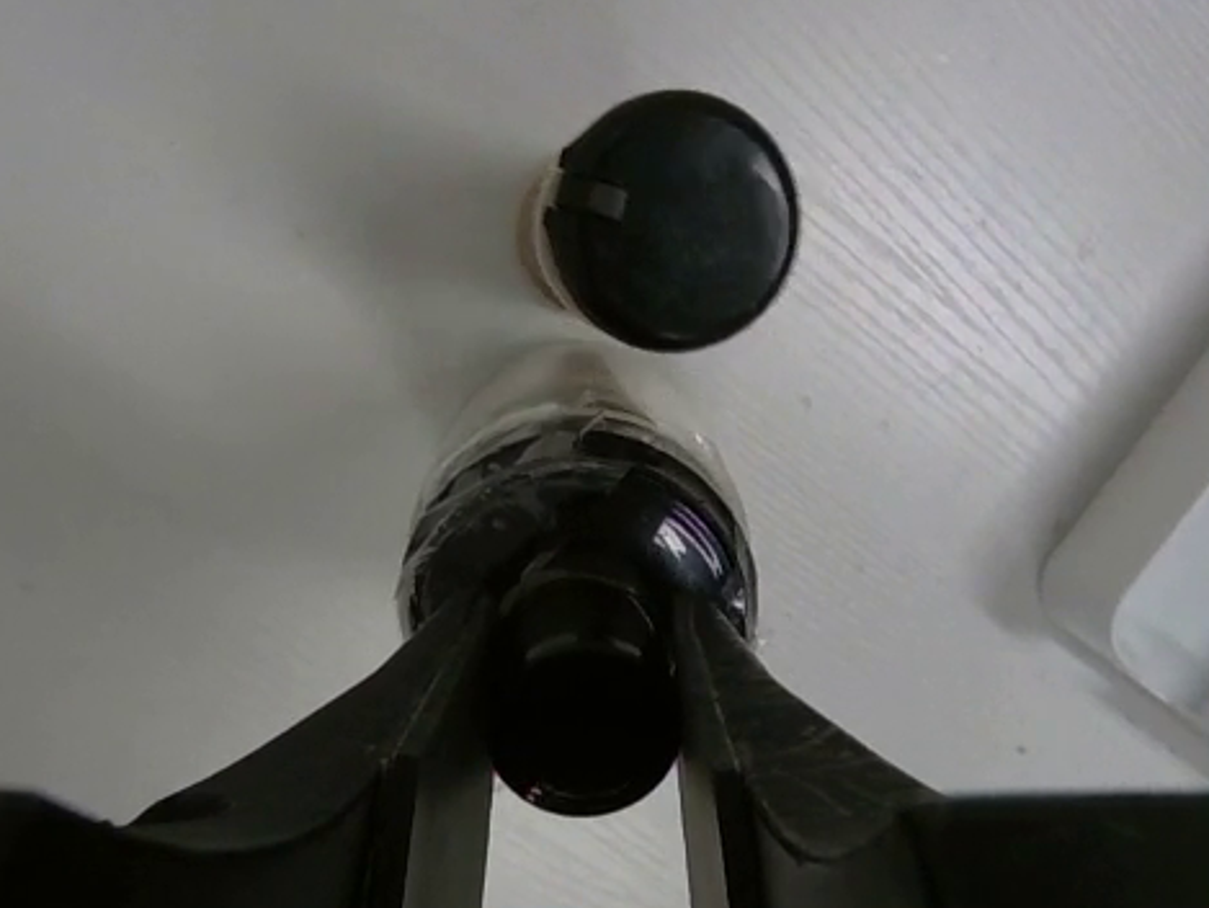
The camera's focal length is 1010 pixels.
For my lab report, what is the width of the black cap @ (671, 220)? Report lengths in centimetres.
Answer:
4
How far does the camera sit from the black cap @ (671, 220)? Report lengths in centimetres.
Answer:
16
